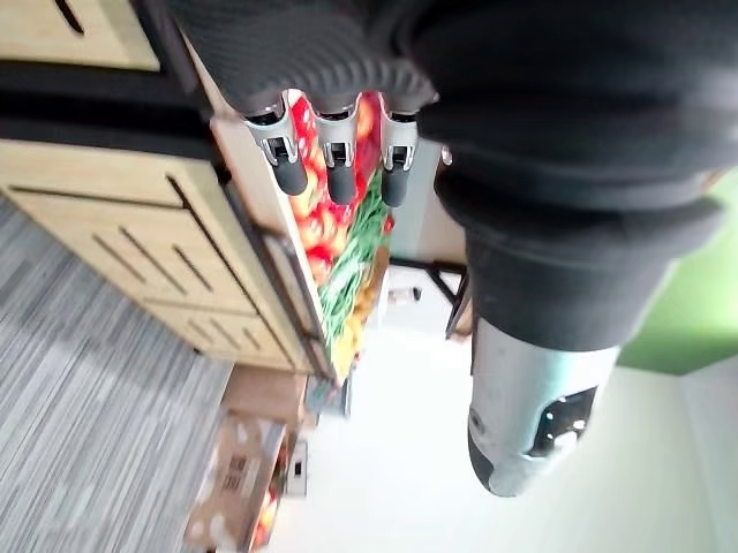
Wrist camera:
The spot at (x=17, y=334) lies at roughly 29.6 in from the camera.
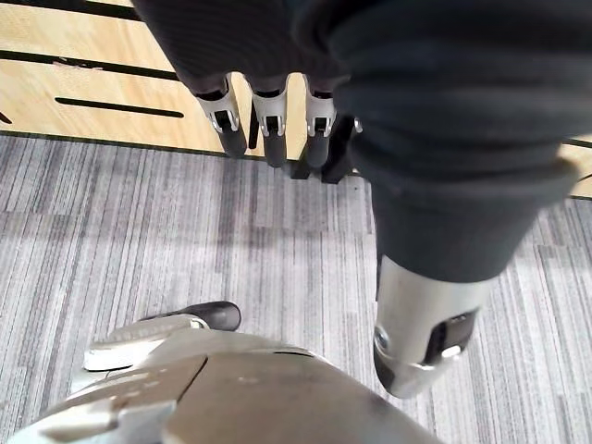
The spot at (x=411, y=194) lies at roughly 2.5 in from the camera.
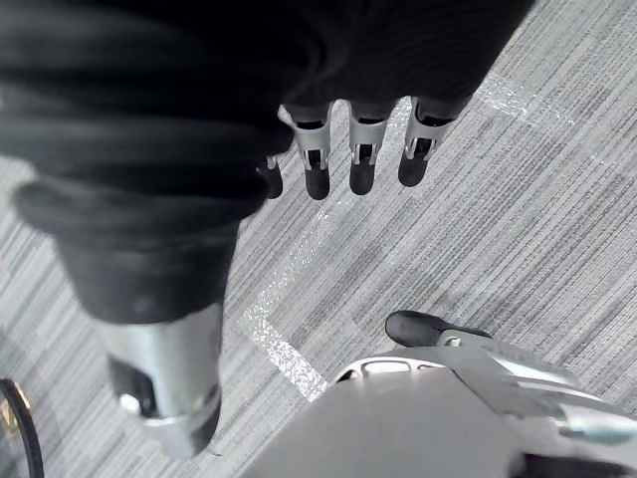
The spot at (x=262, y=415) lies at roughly 24.9 in from the camera.
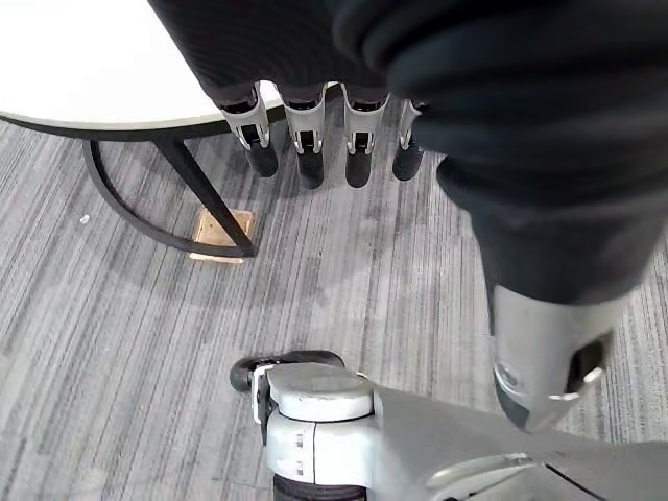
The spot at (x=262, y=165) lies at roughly 6.7 in from the camera.
